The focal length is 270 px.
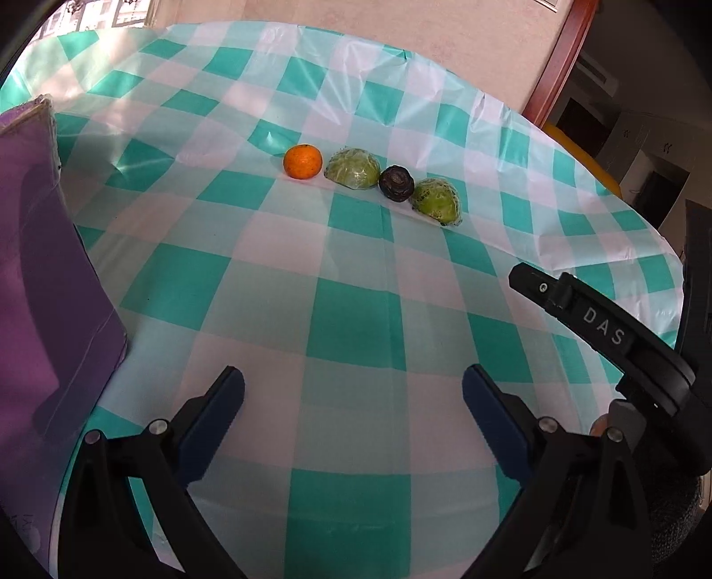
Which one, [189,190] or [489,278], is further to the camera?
[489,278]

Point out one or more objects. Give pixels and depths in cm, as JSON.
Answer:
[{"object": "tablecloth", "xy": [356, 321], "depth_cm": 16.1}, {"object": "dark fruit", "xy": [396, 183], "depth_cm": 26.7}, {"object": "wrapped green fruit", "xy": [354, 168], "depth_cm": 25.4}]

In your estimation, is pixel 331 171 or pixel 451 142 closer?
pixel 331 171

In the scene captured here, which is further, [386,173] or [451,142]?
[451,142]

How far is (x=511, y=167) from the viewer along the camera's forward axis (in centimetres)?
34.0

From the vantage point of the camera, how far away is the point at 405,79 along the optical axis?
28.6cm

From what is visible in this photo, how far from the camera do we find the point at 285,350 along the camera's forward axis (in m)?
0.135

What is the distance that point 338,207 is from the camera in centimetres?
23.6

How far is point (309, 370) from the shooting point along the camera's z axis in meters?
0.132

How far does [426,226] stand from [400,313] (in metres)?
0.123

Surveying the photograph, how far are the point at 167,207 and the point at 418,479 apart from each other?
9.78 inches

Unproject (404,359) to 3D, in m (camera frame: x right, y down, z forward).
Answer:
(0.028, 0.038, 0.153)

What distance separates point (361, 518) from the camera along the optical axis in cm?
9.0

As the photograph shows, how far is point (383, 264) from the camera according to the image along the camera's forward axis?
0.665ft

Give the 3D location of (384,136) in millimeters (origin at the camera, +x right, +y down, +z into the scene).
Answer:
(39, -211, 328)

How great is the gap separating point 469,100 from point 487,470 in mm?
436

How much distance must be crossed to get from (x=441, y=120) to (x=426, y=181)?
0.452ft

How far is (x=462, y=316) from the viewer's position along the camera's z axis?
0.193 m
